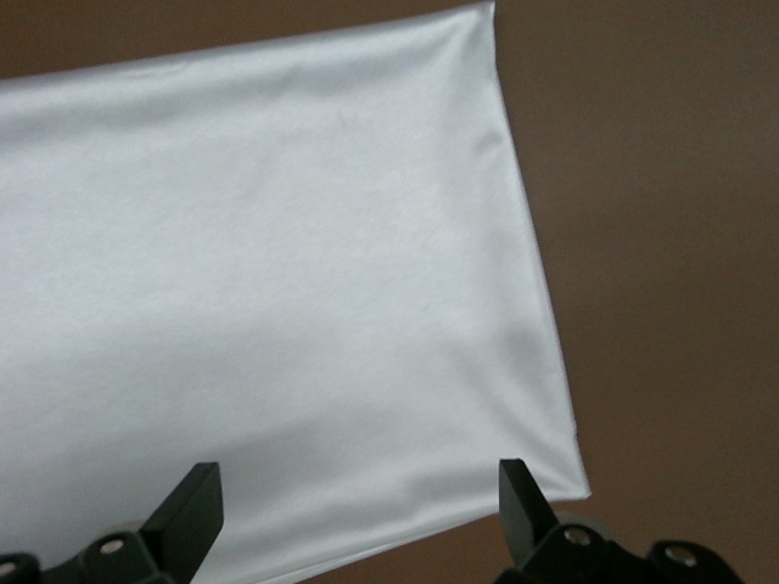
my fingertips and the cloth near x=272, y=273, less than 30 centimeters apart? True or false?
True.

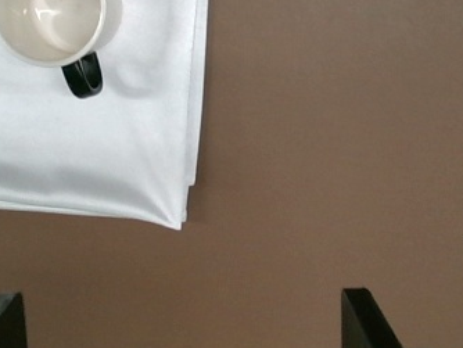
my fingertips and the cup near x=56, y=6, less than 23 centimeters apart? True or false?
False.

